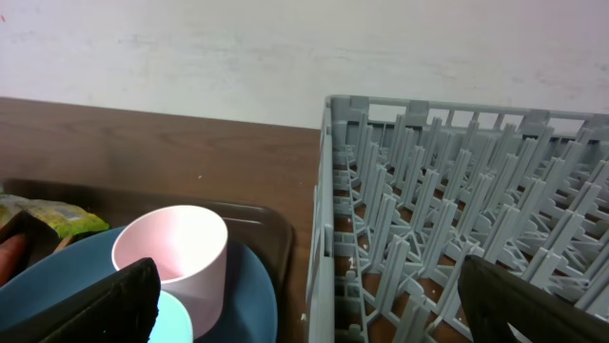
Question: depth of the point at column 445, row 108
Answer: 472 mm.

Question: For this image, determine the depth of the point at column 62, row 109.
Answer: 641 mm.

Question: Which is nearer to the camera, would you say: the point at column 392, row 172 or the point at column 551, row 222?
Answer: The point at column 551, row 222.

